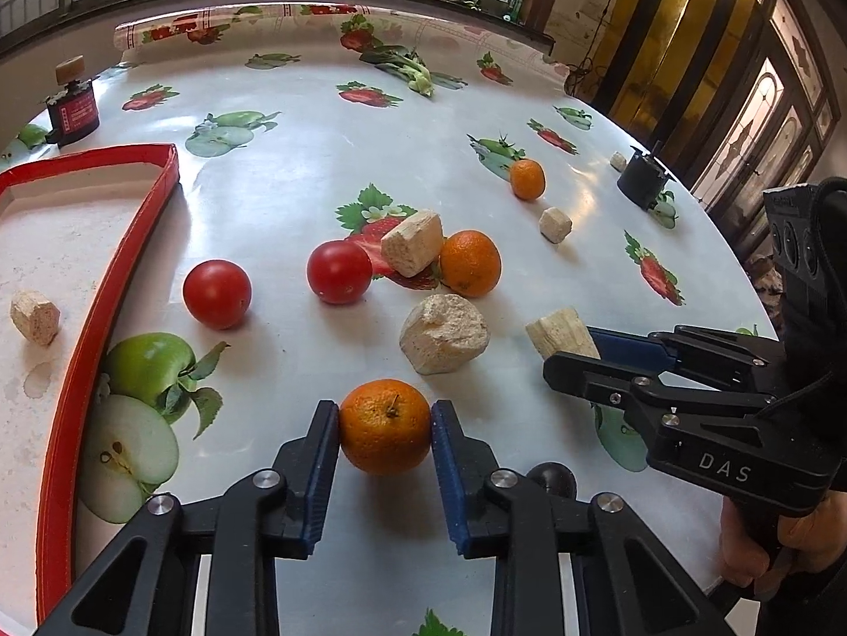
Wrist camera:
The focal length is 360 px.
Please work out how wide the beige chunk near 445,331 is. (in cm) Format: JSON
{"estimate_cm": 4.0}

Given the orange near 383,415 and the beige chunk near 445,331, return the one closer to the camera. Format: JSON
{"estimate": "orange"}

